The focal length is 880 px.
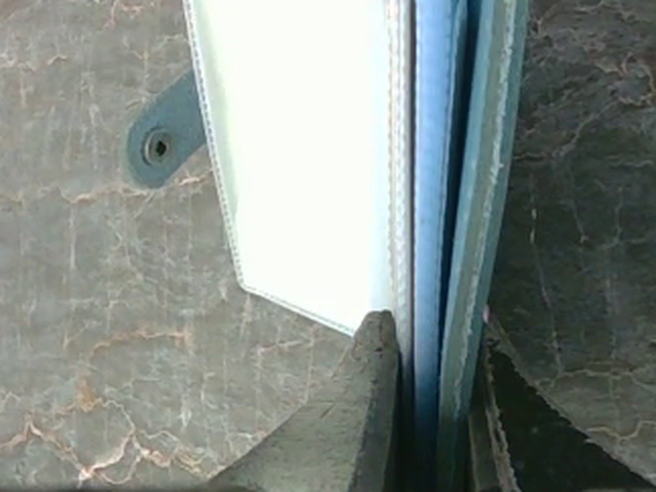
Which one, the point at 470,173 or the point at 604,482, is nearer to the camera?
the point at 604,482

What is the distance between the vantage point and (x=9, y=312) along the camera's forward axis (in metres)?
0.376

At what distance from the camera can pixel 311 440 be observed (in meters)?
0.092

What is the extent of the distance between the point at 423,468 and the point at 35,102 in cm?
30.3

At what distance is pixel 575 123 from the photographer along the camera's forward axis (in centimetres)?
17.5

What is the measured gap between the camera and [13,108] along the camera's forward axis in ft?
1.270

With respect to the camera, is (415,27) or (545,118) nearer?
(415,27)

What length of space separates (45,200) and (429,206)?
28.5 cm

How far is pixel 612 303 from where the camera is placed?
166mm

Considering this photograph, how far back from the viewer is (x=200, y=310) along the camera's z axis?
273mm

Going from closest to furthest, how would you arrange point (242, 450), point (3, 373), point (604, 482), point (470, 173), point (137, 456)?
point (604, 482) < point (470, 173) < point (242, 450) < point (137, 456) < point (3, 373)

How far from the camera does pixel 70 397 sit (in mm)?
332

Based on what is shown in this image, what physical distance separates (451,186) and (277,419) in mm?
155

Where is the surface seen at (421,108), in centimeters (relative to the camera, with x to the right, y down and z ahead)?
(1.0, -1.5, 9.5)

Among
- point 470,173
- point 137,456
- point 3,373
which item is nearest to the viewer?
point 470,173

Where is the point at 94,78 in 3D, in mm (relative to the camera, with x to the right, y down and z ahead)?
(-84, -61, 333)

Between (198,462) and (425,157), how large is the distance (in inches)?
7.63

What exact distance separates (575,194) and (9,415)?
27.4 cm

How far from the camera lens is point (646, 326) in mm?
161

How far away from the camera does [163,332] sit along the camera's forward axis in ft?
0.945

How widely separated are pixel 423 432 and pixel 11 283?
0.302 metres

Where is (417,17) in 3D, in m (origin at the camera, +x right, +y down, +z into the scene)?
(0.010, -0.024, 0.093)

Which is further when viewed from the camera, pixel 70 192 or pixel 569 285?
pixel 70 192
